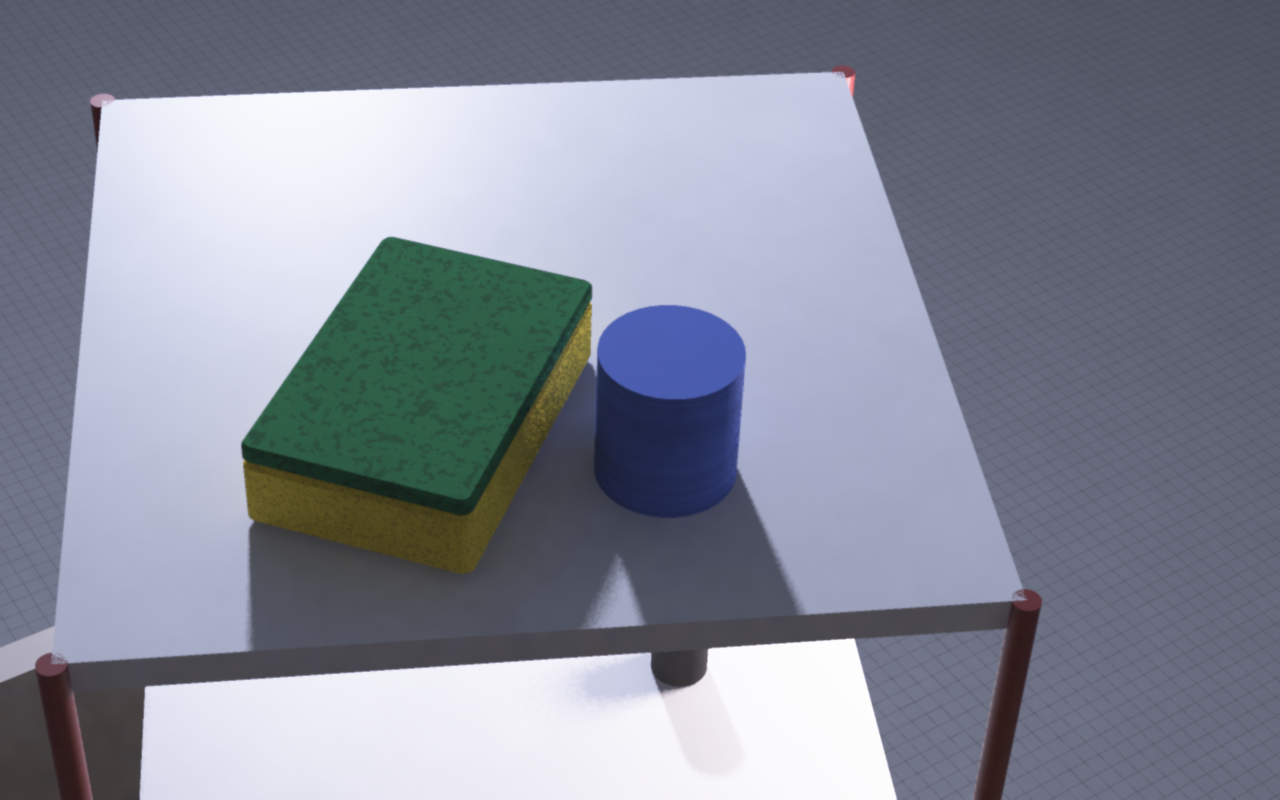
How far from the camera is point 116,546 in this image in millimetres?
648

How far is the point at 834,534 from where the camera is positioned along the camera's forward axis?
0.662m

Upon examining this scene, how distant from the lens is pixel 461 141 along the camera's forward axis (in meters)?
0.804

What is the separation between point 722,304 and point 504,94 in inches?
5.45

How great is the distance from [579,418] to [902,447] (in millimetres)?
96

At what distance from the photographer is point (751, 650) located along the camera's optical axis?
0.877 m

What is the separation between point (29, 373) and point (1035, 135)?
1.287 meters

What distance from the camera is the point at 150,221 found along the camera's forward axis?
30.05 inches

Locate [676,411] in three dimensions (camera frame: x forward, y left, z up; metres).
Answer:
(0.639, -0.010, -0.003)

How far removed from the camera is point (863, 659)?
228.2cm

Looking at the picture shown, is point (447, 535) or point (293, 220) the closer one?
point (447, 535)

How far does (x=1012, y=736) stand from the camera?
2.219 ft

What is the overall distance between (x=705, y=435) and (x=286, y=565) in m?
0.121

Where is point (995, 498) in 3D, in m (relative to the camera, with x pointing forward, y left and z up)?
(2.466, -0.375, -0.104)

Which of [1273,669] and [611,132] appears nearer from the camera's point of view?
[611,132]

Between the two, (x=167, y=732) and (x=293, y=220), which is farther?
(x=167, y=732)

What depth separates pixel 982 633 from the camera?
2.315 meters
